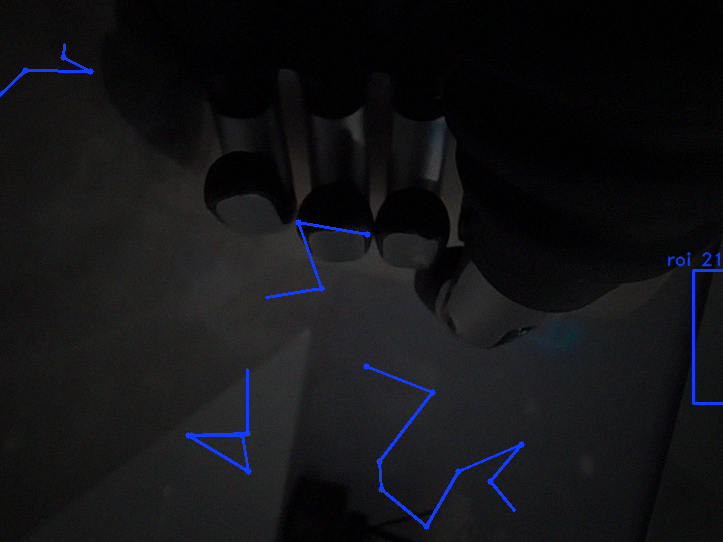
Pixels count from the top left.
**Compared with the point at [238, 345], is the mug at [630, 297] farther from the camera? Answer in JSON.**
{"value": false}

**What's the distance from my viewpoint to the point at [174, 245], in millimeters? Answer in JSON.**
{"value_mm": 139}

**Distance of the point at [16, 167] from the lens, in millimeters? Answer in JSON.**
{"value_mm": 86}

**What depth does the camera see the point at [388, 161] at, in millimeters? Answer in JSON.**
{"value_mm": 113}

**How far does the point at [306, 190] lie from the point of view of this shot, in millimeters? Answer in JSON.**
{"value_mm": 131}

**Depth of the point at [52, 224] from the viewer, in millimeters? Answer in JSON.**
{"value_mm": 97}

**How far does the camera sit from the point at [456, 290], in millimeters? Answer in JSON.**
{"value_mm": 107}

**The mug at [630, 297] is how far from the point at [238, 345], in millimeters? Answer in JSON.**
{"value_mm": 168}

